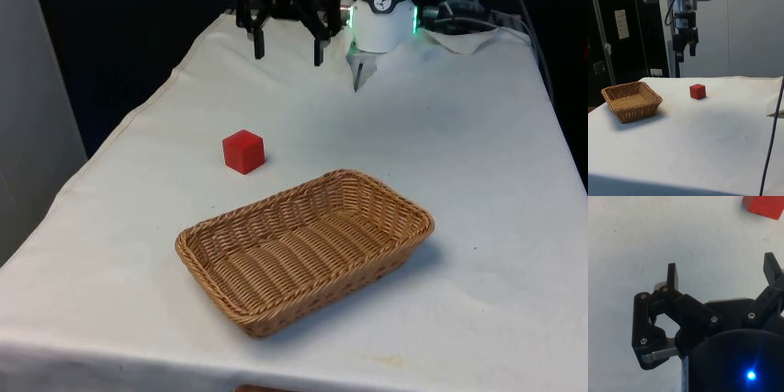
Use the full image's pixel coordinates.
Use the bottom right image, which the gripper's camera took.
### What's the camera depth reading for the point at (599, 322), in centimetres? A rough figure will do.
55

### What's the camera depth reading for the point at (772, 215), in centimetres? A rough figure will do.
36

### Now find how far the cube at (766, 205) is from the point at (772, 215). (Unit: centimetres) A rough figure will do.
2

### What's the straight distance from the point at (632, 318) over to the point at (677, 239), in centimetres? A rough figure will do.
21

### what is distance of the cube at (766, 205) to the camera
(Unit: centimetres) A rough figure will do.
35

